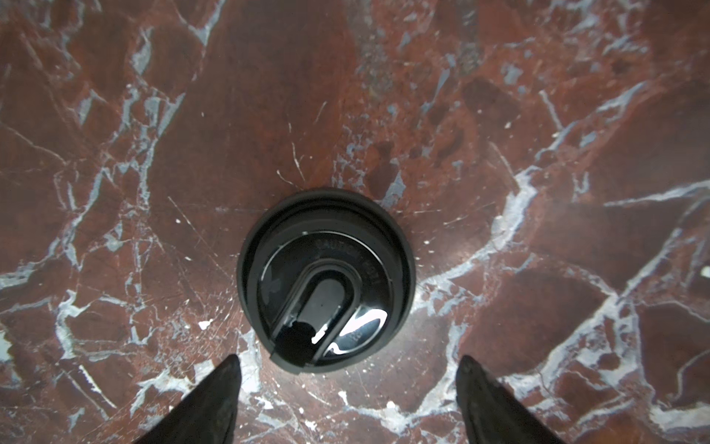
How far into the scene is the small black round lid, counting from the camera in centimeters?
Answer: 11.0
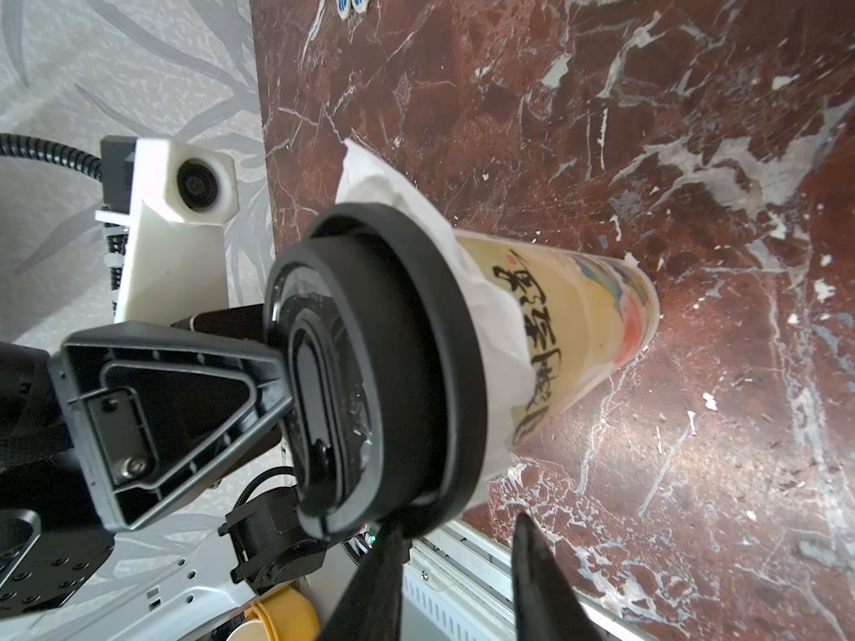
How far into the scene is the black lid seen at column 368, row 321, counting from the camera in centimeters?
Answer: 7.7
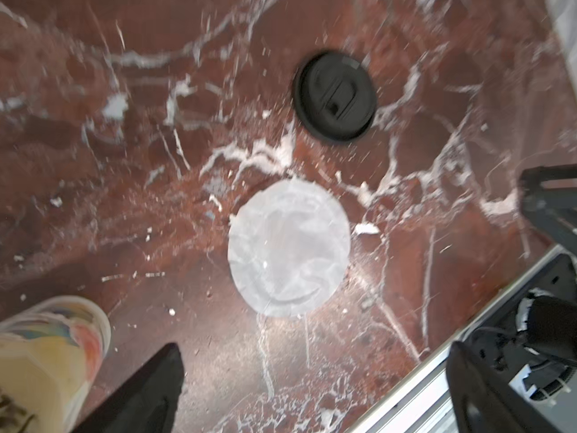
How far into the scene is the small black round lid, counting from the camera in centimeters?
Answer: 28.6
